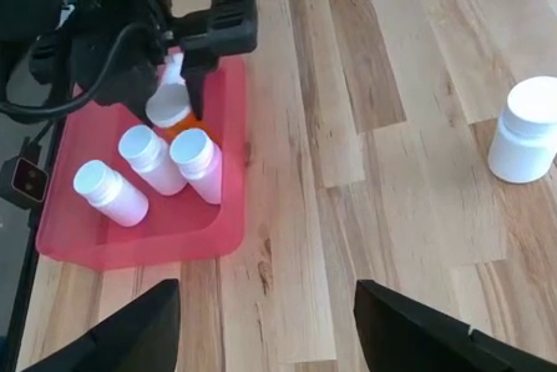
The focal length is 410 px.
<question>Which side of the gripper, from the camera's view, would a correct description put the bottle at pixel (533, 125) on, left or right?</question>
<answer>right</answer>
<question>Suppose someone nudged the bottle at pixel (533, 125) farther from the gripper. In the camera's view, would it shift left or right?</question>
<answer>right</answer>
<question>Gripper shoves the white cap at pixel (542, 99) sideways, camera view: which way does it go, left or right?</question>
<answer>right</answer>
